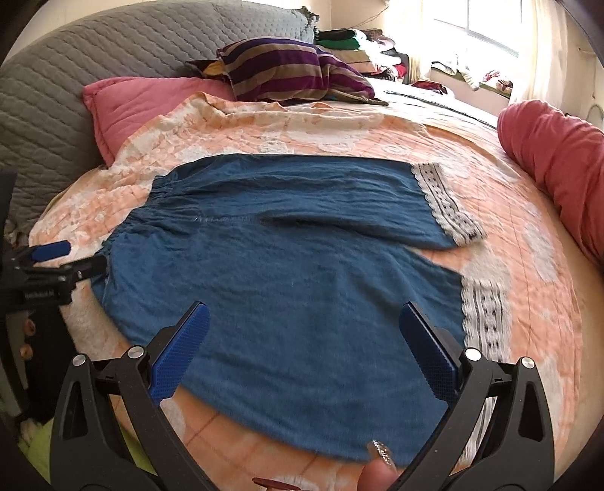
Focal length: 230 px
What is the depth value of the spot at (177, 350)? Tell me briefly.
From where the picture was taken, the spot at (177, 350) is about 7.2 centimeters away.
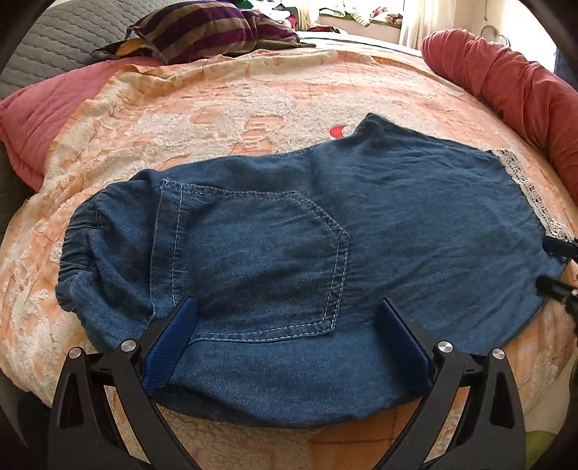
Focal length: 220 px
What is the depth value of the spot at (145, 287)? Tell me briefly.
From where the picture was taken, the spot at (145, 287) is about 10.5 centimeters away.
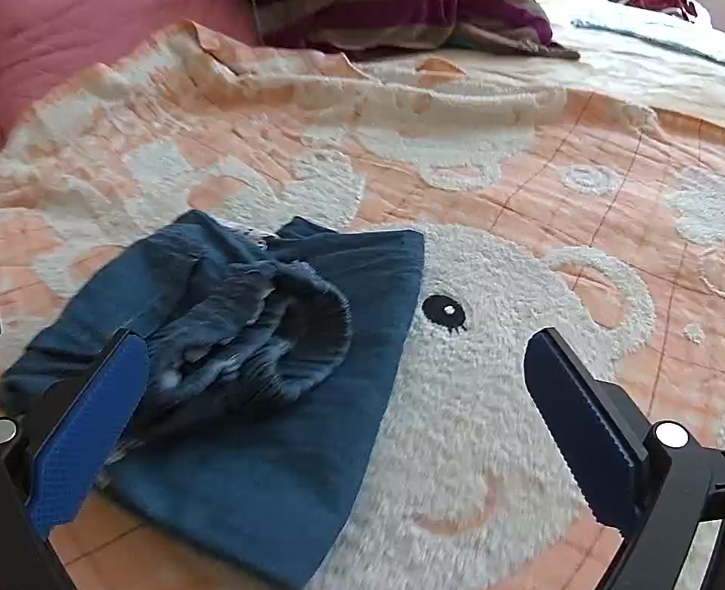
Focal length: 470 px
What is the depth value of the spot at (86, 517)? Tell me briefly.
From where the picture was taken, the spot at (86, 517) is about 18.5 centimeters away.
